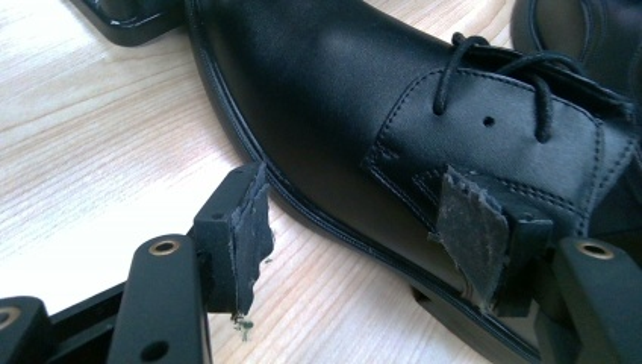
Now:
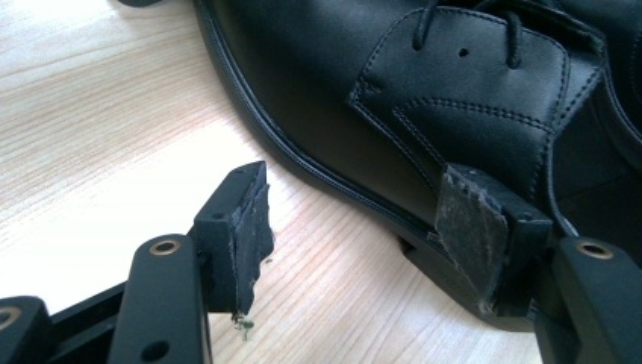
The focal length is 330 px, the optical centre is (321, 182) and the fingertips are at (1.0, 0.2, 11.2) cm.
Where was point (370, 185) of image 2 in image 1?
[384, 242]
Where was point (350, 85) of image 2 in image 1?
[366, 148]
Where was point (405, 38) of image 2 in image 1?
[424, 101]
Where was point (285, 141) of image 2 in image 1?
[291, 192]
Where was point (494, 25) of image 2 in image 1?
[521, 92]
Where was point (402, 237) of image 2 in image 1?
[414, 287]
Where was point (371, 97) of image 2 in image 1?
[389, 163]
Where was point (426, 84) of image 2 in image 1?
[447, 151]
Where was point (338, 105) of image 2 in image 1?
[352, 166]
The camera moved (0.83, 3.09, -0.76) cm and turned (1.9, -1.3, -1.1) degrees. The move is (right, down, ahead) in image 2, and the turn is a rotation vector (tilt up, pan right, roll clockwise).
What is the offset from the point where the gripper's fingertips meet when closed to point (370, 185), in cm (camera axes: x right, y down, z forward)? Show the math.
Match in image 1: (384, 242)
Lens distortion: small
Corrected for the turn = (384, 242) rotated by (-1.9, 1.3, 1.1) degrees = (391, 255)
Parallax in y = 255 - 185 = 70 px
Pixels from centre = 255 - 182 = 73 px
Depth = (focal length × move down - pixels from centre × move ahead) / parallax = (330 × 3.09 - 73 × (-0.76)) / 70 = (1019.7 - (-55.48)) / 70 = 1075.18 / 70 = 15.4 cm
Right of the camera = (x - centre x) × depth / focal length = (370 - 321) × 15.4 / 330 = 2.3 cm
Down from the camera = (y - centre y) × depth / focal length = (185 - 182) × 15.4 / 330 = 0.1 cm
From the fingertips = (right, down, depth) - fingertips = (2.3, 0.1, 15.4) - (1.0, 0.2, 11.2) = (1.3, -0.1, 4.2) cm
Between the fingers? no
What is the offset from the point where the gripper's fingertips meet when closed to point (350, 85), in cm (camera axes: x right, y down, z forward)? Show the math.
Match in image 1: (366, 148)
Lens distortion: small
Corrected for the turn = (366, 148) rotated by (-1.9, 1.3, 1.1) degrees = (374, 160)
Parallax in y = 160 - 85 = 75 px
Pixels from centre = 160 - 182 = -22 px
Depth = (focal length × move down - pixels from centre × move ahead) / parallax = (330 × 3.09 - (-22) × (-0.76)) / 75 = (1019.7 - 16.72) / 75 = 1002.98 / 75 = 13.4 cm
Right of the camera = (x - centre x) × depth / focal length = (350 - 321) × 13.4 / 330 = 1.2 cm
Down from the camera = (y - centre y) × depth / focal length = (85 - 182) × 13.4 / 330 = -3.9 cm
From the fingertips = (right, down, depth) - fingertips = (1.2, -3.9, 13.4) - (1.0, 0.2, 11.2) = (0.2, -4.1, 2.2) cm
Between the fingers? no
